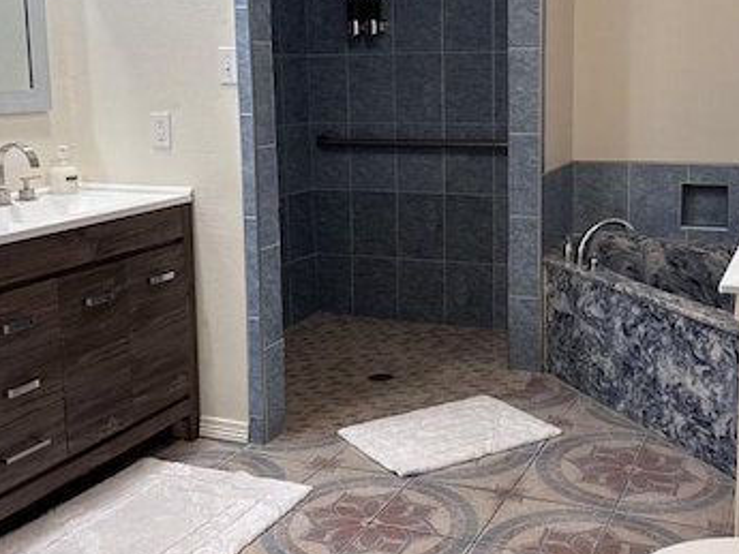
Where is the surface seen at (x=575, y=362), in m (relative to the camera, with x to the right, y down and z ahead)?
(0.76, 0.31, 3.52)

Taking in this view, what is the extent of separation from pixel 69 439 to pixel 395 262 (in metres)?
2.14

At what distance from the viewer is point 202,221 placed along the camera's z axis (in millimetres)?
3085

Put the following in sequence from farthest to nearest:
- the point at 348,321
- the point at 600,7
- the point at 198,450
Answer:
the point at 348,321 > the point at 600,7 > the point at 198,450

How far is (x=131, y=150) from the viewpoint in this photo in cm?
314

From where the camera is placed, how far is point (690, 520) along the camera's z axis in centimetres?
254

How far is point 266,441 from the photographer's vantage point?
315 cm

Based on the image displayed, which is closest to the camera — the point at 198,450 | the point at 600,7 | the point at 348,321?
the point at 198,450

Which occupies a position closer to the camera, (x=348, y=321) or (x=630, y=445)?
(x=630, y=445)

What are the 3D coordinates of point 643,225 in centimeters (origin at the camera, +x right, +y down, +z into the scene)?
(115, -22, 394)

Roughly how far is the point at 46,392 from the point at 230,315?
26.5 inches

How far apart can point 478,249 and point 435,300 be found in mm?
334

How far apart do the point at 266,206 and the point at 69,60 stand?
2.79ft

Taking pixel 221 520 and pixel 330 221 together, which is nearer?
pixel 221 520

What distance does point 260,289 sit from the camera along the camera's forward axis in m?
3.04

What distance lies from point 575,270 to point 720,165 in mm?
876

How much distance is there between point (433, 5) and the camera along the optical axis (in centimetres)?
421

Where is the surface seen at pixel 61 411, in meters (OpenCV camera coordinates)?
(-0.83, 0.36, 2.67)

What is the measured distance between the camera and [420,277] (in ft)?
14.8

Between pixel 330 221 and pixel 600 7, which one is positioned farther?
pixel 330 221

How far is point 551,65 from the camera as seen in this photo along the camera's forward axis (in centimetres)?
359

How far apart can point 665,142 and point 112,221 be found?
7.49ft

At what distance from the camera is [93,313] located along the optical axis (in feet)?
9.00
